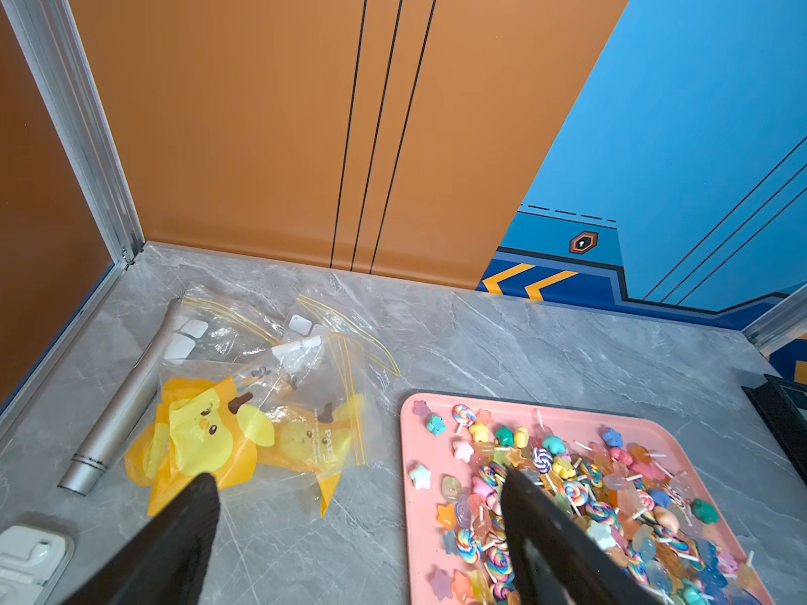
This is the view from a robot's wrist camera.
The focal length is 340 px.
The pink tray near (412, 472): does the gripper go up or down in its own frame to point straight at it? down
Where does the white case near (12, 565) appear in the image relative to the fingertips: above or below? below
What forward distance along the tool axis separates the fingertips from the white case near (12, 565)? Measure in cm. 8.6 cm
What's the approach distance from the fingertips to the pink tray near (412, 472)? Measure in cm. 18.4 cm
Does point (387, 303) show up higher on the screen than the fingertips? yes
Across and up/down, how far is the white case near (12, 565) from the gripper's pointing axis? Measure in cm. left 27.3 cm / down 20.7 cm
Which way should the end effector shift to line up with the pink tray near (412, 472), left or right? right
